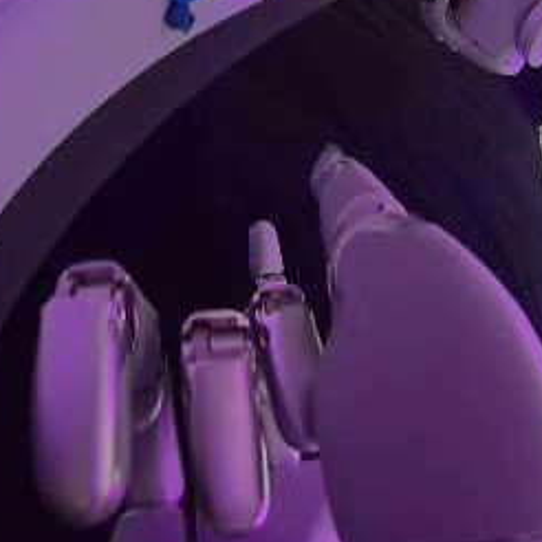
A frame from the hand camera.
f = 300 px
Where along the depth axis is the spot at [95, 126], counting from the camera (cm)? 23.7
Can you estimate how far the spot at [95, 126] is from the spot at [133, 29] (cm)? 7.6
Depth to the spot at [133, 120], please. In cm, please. 28.6
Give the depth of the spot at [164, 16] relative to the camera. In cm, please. 21.7
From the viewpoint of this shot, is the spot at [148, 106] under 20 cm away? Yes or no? No
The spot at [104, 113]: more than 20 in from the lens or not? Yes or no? No
